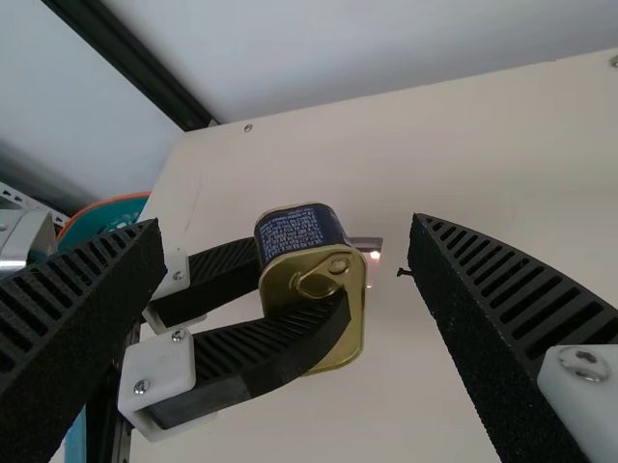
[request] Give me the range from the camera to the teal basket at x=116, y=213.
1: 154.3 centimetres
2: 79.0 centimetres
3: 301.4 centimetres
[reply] 2: 79.0 centimetres
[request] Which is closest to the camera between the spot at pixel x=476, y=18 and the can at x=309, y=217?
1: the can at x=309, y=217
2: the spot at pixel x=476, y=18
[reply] 1: the can at x=309, y=217
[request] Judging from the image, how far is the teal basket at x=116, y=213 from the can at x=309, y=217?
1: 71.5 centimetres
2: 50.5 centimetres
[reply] 1: 71.5 centimetres
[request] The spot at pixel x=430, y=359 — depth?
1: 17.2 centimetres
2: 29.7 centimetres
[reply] 2: 29.7 centimetres
